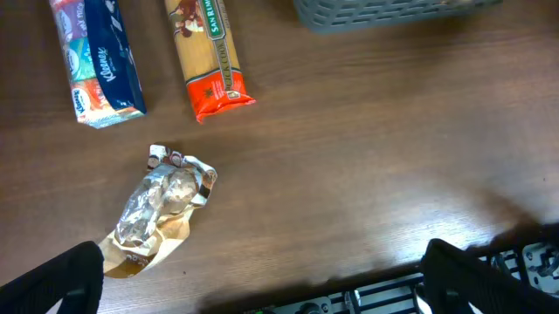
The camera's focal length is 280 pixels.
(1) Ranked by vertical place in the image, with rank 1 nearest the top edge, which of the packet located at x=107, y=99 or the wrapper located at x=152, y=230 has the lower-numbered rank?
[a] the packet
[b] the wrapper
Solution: a
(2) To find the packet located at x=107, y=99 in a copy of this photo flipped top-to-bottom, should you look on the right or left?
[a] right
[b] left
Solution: b
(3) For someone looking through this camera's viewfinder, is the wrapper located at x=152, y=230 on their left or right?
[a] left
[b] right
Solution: a
